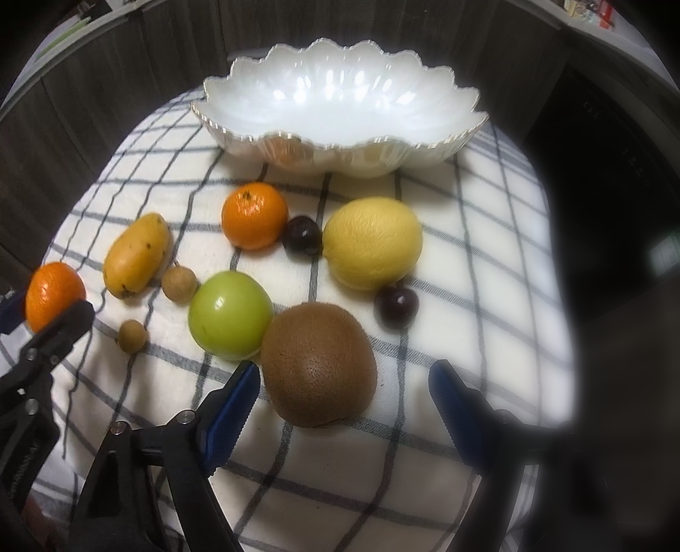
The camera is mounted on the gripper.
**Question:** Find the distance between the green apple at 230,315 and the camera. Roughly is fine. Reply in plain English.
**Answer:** Its depth is about 117 mm.

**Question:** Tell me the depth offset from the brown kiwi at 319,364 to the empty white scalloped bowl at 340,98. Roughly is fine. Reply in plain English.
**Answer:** The empty white scalloped bowl at 340,98 is farther by 161 mm.

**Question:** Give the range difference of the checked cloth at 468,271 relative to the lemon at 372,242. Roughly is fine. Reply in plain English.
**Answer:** Approximately 51 mm.

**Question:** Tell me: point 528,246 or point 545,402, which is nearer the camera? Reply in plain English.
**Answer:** It looks like point 545,402 is nearer.

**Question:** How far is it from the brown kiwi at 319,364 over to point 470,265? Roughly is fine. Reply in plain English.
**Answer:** About 143 mm.

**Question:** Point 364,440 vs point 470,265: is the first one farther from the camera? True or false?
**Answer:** False

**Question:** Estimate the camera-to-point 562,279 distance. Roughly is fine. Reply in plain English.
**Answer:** Estimated at 190 mm.

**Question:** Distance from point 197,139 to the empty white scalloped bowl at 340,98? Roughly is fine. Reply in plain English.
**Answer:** roughly 183 mm

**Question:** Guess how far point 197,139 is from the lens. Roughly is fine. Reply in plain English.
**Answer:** Depth: 234 mm.

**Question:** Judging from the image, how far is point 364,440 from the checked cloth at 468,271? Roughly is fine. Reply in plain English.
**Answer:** Roughly 140 mm in a straight line.

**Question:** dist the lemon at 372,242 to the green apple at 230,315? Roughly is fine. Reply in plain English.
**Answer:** Just about 79 mm.

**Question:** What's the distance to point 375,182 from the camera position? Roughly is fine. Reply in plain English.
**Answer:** About 214 mm from the camera.

